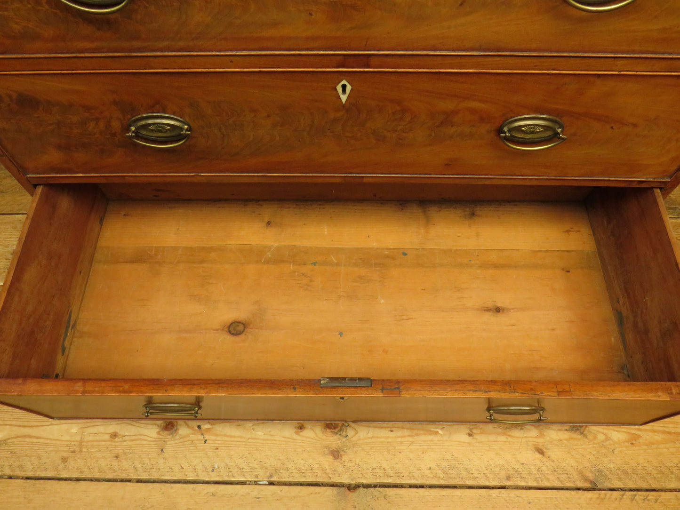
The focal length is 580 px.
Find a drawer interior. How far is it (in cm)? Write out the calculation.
Location: (345, 294)
Edge pixels: (88, 294), (606, 294)
Size in the image = 606 - 88 = 518 px
True size: about 88.0 cm
Depth = focal length * true size / size in the image = 580 * 88.0 / 518 = 98.5 cm
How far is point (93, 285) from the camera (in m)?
0.994
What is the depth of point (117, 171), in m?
0.916
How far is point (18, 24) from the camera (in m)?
0.719
